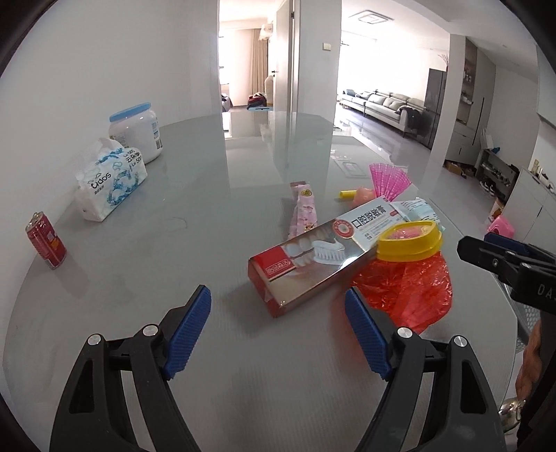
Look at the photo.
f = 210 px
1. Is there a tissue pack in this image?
Yes.
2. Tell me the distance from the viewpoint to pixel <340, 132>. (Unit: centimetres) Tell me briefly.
The camera's distance to pixel <340, 132> comes out to 65.8 centimetres.
